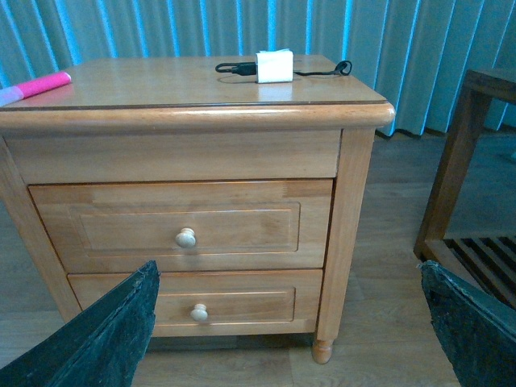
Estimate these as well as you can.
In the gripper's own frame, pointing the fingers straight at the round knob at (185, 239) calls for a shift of 10.2 centimetres left and 18.2 centimetres down.
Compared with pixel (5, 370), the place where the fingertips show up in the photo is higher.
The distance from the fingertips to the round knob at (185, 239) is 32.7 centimetres.
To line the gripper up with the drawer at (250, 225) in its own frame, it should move 2.0 centimetres left and 17.4 centimetres down.
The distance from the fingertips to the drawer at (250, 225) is 32.3 centimetres.
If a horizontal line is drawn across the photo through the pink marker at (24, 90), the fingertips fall below it.
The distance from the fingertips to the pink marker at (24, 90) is 42.6 centimetres.
